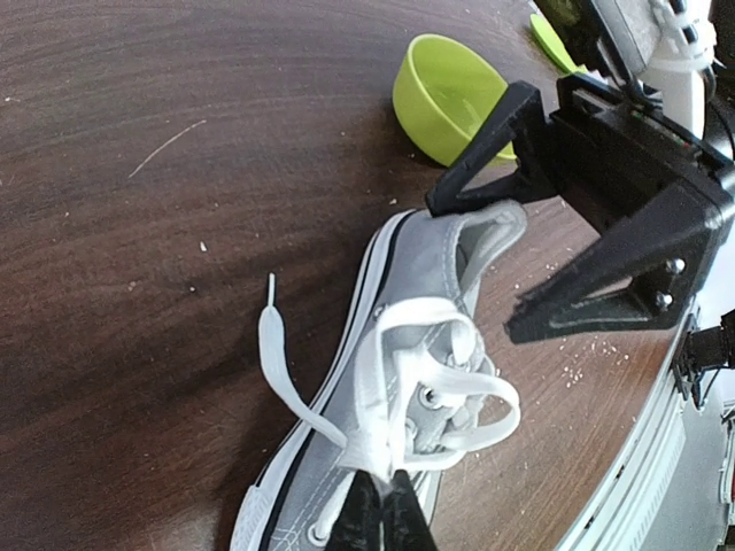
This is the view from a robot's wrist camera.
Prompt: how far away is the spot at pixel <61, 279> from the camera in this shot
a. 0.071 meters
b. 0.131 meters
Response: b

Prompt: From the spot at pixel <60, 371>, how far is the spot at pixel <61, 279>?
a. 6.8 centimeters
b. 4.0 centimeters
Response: b

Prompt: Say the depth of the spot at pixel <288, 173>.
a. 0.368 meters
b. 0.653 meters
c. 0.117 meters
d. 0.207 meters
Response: d

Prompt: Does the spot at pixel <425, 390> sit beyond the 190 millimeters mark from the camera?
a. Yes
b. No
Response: b

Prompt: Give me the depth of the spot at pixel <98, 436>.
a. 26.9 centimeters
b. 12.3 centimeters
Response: b

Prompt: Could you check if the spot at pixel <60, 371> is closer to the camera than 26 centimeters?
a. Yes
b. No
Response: a

